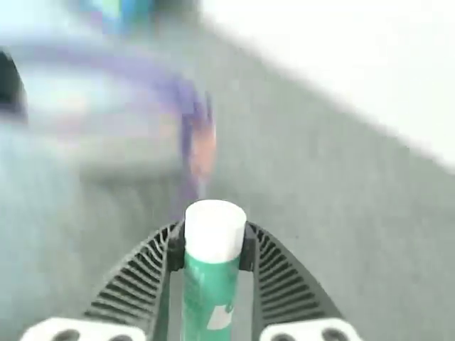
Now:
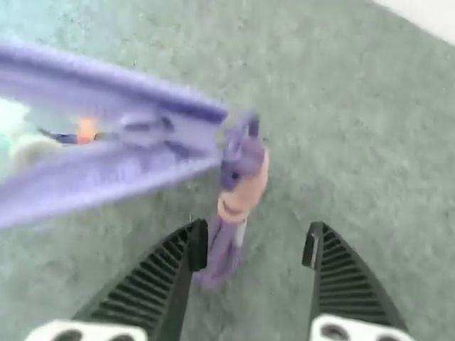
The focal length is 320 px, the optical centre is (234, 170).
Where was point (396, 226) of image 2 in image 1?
[311, 210]
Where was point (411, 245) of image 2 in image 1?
[321, 222]
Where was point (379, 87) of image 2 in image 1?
[302, 126]
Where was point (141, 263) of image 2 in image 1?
on the gripper
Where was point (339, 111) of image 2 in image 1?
[275, 140]
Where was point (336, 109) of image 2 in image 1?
[273, 138]
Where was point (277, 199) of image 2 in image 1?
[231, 193]
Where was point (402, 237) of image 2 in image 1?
[315, 217]
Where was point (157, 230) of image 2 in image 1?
[147, 212]
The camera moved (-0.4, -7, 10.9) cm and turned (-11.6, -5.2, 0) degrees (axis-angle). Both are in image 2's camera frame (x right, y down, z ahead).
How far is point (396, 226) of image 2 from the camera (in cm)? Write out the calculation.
Same point in image 1: (311, 210)
Lens distortion: small
Corrected for the turn = (311, 210) rotated by (11.6, 5.2, 0) degrees = (342, 145)
Disparity in y = 145 - 226 = -81 px
Pixels from centre = 145 - 170 = -25 px
Depth = (focal length · move down - pixels from centre · move ahead) / disparity = (320 · (-7) - (-25) · 10.9) / (-81) = (-2240 - (-272.5)) / (-81) = -1967.5 / (-81) = 24.3 cm
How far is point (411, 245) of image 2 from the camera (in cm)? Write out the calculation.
Same point in image 1: (321, 222)
Lens distortion: small
Corrected for the turn = (321, 222) rotated by (11.6, 5.2, 0) degrees = (352, 157)
Disparity in y = 157 - 245 = -88 px
Pixels from centre = 157 - 170 = -13 px
Depth = (focal length · move down - pixels from centre · move ahead) / disparity = (320 · (-7) - (-13) · 10.9) / (-88) = (-2240 - (-141.7)) / (-88) = -2098.3 / (-88) = 23.8 cm
